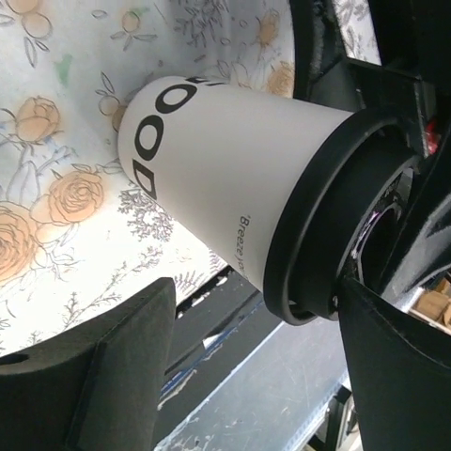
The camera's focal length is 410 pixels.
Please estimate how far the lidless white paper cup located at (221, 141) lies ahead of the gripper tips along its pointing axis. 3.8 centimeters.
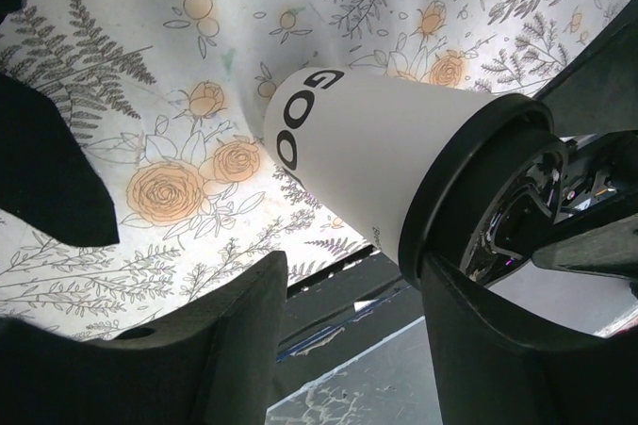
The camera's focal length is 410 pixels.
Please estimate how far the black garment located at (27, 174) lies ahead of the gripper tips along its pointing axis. 3.5 centimeters.
